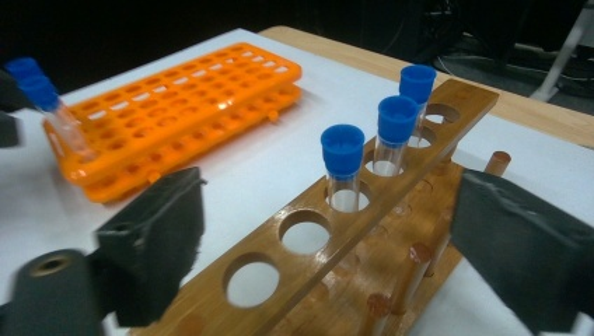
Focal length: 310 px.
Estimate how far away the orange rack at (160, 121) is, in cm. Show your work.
Real size ~ 23.7 cm
Edges: (60, 166), (299, 68)
Apparent size = sqrt((299 - 60)**2 + (166 - 68)**2) = 258 px
Distance from the camera = focal length * real size / apparent size = 310 * 23.7 / 258 = 28.5 cm
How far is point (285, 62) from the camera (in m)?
0.34
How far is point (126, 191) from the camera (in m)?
0.28
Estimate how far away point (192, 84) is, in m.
0.33
